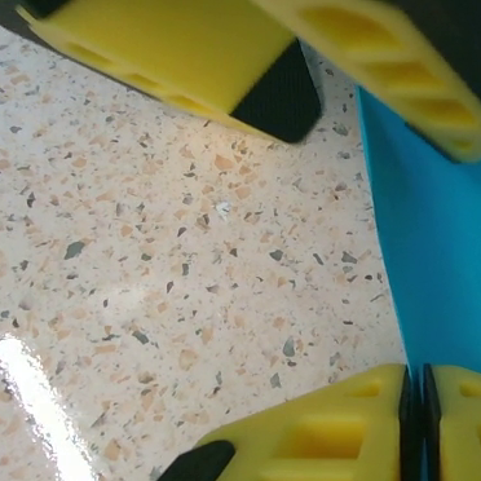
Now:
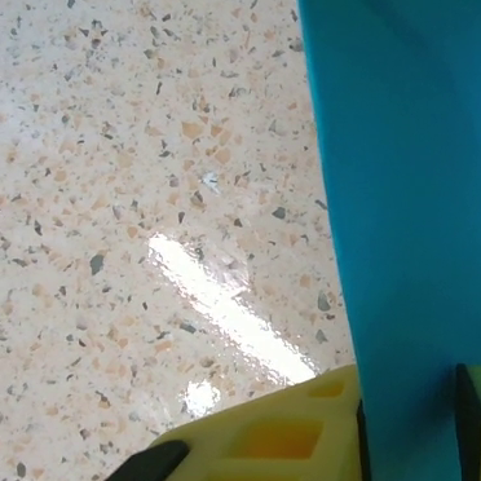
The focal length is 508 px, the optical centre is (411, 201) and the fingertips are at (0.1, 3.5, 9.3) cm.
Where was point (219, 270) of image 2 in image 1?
[197, 290]
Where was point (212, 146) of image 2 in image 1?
[236, 182]
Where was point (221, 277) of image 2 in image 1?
[197, 297]
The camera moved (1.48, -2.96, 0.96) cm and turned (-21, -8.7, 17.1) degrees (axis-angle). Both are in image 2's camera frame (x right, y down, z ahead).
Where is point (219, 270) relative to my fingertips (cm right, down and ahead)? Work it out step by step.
Same point in image 1: (197, 290)
Lens distortion: small
With the camera's turn undone = (197, 290) rotated by (21, 8.7, -17.1) degrees = (291, 149)
Shift in y = 149 − 270 = -121 px
Pixels from centre = 149 − 201 = -52 px
Depth = (focal length × move down − pixels from centre × move ahead) / shift = (508 × (-2.96) − (-52) × 0.96) / (-121) = (-1503.68 − (-49.92)) / (-121) = -1453.76 / (-121) = 12.0 cm
Right of the camera = (x − centre x) × depth / focal length = (219 − 411) × 12.0 / 508 = -4.5 cm
Down from the camera = (y − centre y) × depth / focal length = (270 − 201) × 12.0 / 508 = 1.6 cm
Offset = (right, down, depth) − fingertips = (-4.5, 1.6, 12.0) − (0.1, 3.5, 9.3) = (-4.6, -1.9, 2.7) cm
If I closed now, would that point be between the fingertips? no
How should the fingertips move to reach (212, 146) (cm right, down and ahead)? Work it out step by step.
Same point in image 1: (236, 182)
Lens distortion: small
With the camera's turn undone = (236, 182) rotated by (21, 8.7, -17.1) degrees = (284, 36)
Shift in y = 36 − 146 = -110 px
Pixels from centre = 36 − 201 = -165 px
Depth = (focal length × move down − pixels from centre × move ahead) / shift = (508 × (-2.96) − (-165) × 0.96) / (-110) = (-1503.68 − (-158.4)) / (-110) = -1345.28 / (-110) = 12.2 cm
Right of the camera = (x − centre x) × depth / focal length = (212 − 411) × 12.2 / 508 = -4.8 cm
Down from the camera = (y − centre y) × depth / focal length = (146 − 201) × 12.2 / 508 = -1.3 cm
Offset = (right, down, depth) − fingertips = (-4.8, -1.3, 12.2) − (0.1, 3.5, 9.3) = (-4.9, -4.8, 2.9) cm
If I closed now, would that point be between the fingertips? no
